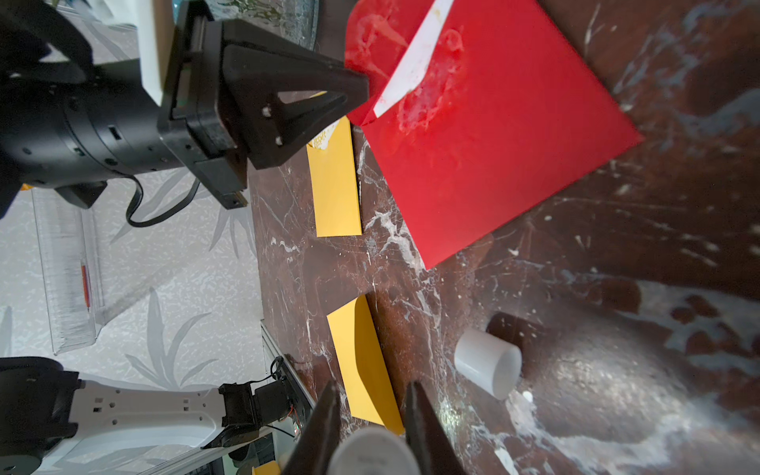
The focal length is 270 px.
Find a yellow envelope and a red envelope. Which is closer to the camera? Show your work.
Yellow envelope: pixel (331, 151), depth ≈ 27.2 cm
Red envelope: pixel (510, 121), depth ≈ 11.8 cm
Depths: 11.8 < 27.2
Answer: red envelope
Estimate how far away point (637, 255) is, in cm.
9.2
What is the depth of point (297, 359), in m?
0.490
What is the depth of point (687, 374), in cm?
8.5
